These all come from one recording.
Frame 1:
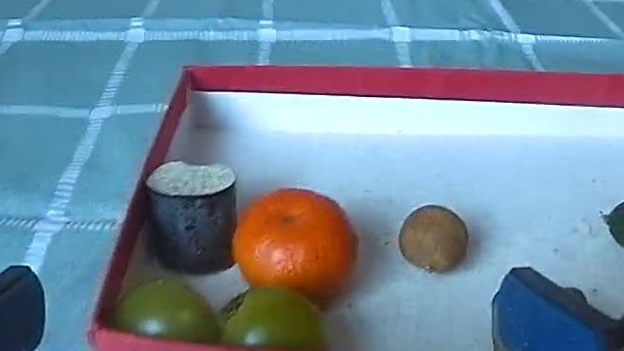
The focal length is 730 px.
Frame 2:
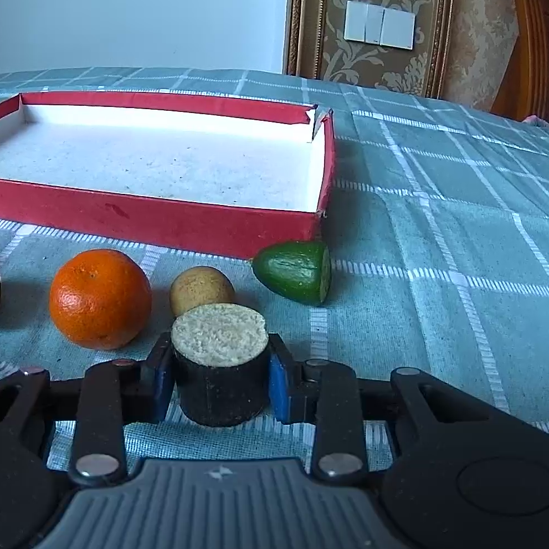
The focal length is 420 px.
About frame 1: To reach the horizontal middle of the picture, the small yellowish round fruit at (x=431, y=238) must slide left.
